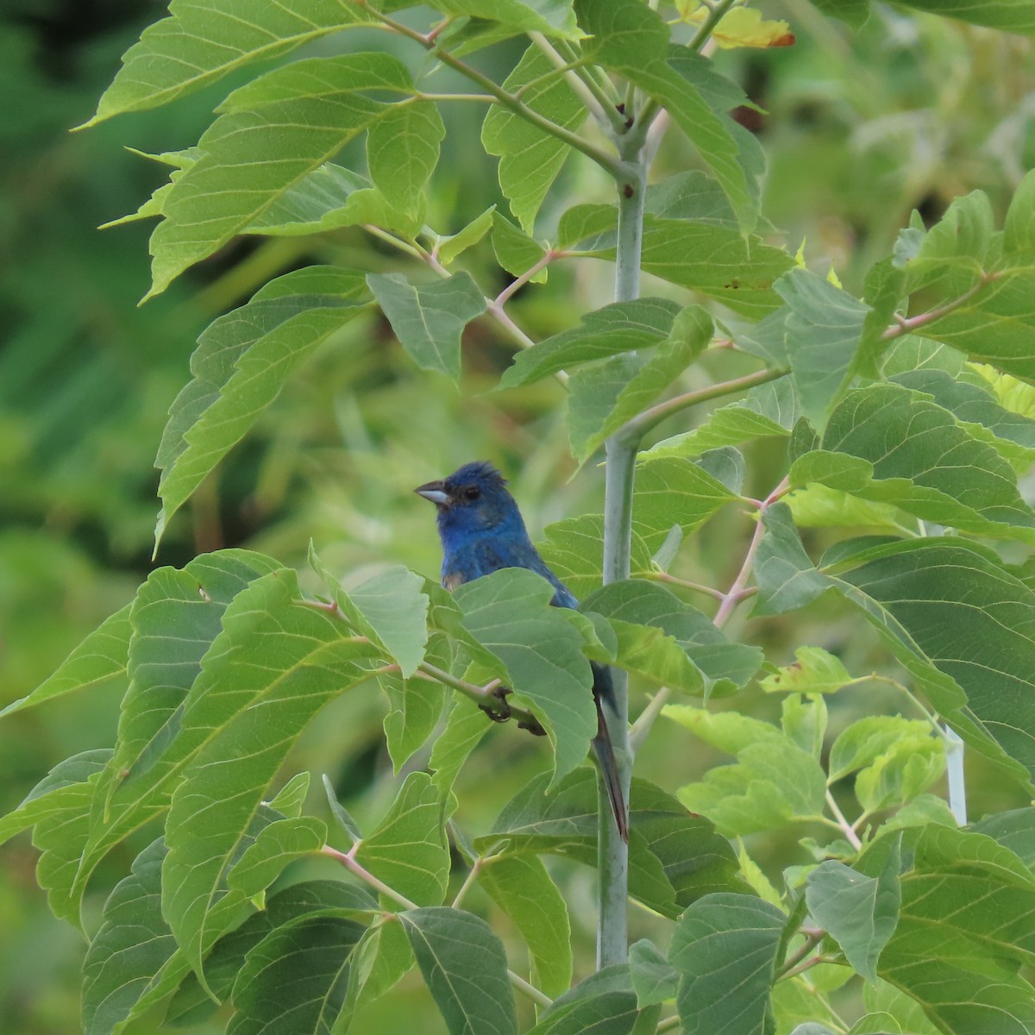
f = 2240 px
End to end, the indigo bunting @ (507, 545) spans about 0.124 m.
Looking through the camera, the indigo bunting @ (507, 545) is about 0.665 m away.
